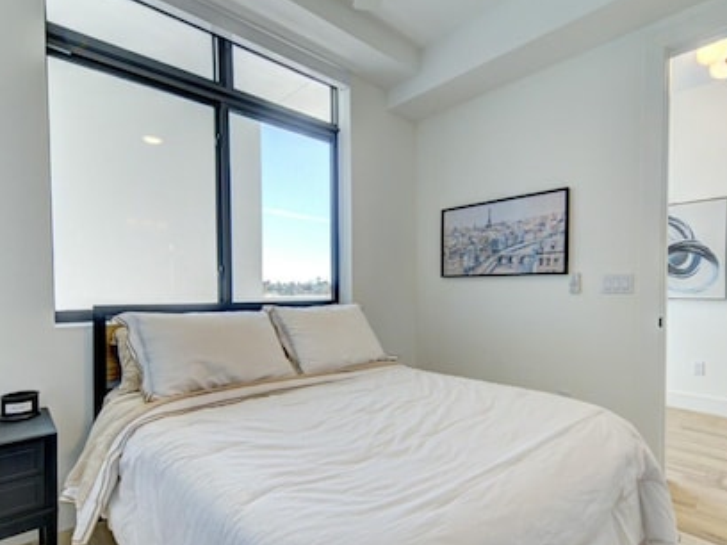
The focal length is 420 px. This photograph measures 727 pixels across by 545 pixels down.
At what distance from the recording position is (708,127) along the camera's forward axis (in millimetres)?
3656

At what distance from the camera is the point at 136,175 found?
242 cm

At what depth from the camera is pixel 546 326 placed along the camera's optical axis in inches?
112

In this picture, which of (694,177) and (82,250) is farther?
(694,177)

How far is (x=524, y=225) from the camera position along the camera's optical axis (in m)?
2.98

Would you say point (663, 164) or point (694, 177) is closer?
point (663, 164)

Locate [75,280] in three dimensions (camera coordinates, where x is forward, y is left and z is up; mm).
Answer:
(2212, 1456, -47)

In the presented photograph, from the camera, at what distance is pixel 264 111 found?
2.96 m

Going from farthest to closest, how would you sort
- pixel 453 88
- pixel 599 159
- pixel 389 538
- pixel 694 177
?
pixel 694 177 > pixel 453 88 > pixel 599 159 > pixel 389 538

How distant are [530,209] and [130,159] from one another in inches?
100.0

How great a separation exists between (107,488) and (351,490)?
3.50ft

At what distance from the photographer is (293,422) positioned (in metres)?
1.57

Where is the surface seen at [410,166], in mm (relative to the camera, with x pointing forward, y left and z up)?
(3802, -444, 950)

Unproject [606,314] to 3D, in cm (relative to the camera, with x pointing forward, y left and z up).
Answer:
(255, -154, -27)

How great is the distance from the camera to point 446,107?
3.53 metres

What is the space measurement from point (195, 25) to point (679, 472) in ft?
13.4

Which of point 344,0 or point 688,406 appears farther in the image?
point 688,406

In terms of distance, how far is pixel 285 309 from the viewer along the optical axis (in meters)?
2.52

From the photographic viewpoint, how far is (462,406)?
1700 mm

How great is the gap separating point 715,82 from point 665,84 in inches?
77.1

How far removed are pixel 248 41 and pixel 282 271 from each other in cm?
151

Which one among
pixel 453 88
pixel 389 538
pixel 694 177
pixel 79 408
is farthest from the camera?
pixel 694 177

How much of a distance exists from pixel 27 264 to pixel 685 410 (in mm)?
5005
